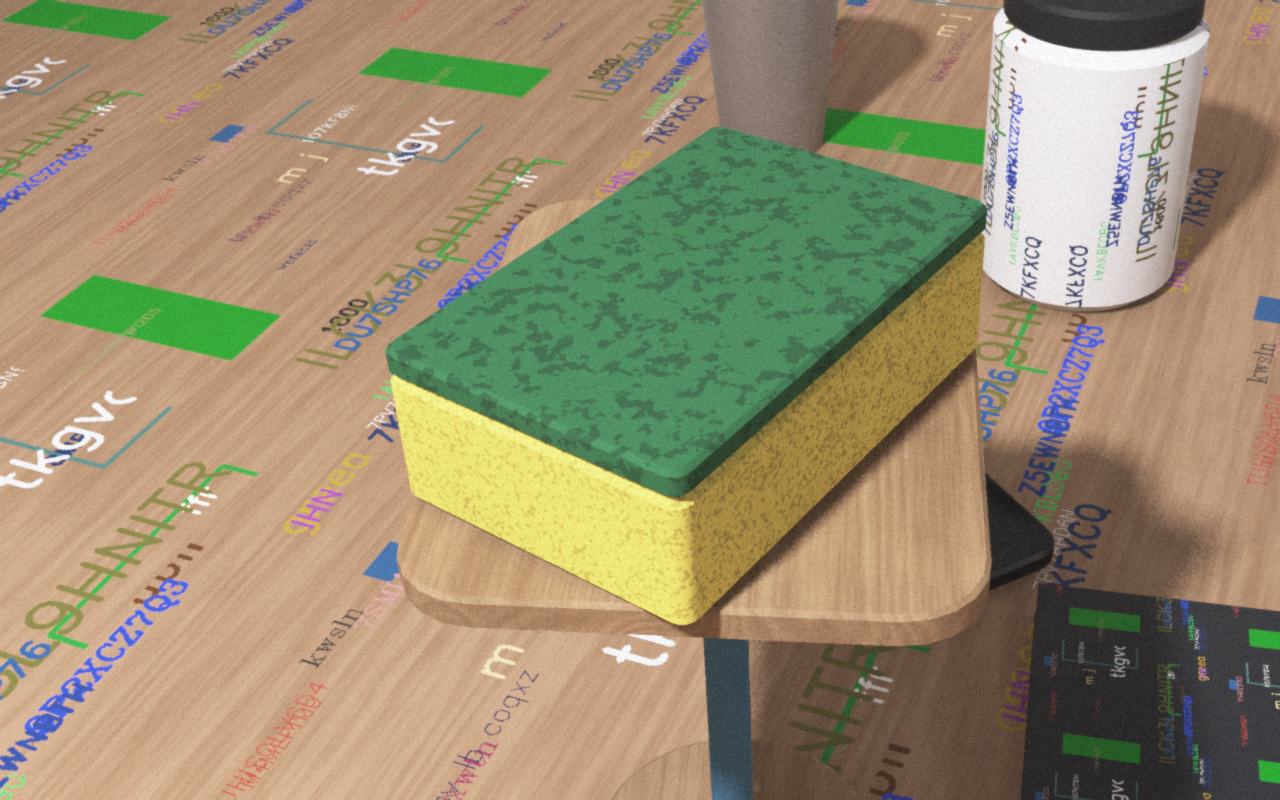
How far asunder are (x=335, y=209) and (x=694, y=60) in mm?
228

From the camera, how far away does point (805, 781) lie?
463 millimetres

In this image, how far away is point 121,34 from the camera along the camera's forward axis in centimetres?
96.2

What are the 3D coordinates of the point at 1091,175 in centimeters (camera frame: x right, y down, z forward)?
(17.3, -8.6, 61.9)

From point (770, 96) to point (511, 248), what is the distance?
0.382 metres

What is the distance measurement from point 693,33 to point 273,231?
284mm

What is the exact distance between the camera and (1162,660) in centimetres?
48.5

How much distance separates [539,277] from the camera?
319 mm

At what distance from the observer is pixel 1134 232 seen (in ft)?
2.085

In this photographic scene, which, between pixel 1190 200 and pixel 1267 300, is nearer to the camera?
pixel 1267 300

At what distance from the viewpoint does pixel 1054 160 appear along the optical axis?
62.1cm

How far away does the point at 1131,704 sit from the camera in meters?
0.471

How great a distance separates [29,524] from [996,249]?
0.392m

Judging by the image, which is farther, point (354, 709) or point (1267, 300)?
point (1267, 300)

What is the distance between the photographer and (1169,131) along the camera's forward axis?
0.615 m

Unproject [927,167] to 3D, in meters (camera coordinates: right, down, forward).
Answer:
(0.137, -0.110, 0.769)

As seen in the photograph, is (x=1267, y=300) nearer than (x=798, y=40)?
Yes
